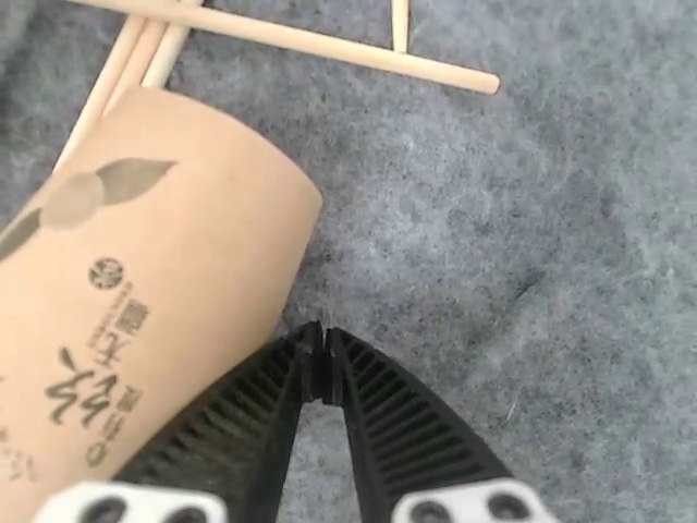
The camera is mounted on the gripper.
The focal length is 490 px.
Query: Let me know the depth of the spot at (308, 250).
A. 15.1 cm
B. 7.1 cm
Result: A
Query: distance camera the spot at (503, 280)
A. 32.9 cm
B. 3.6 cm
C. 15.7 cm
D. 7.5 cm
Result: C
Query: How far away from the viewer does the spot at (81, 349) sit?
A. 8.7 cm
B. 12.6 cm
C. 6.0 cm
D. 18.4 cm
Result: A
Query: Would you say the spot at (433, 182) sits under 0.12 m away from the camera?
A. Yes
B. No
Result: B
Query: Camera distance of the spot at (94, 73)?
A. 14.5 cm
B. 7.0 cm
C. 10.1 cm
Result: A
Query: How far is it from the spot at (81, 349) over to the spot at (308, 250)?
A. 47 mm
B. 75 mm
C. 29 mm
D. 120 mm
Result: B
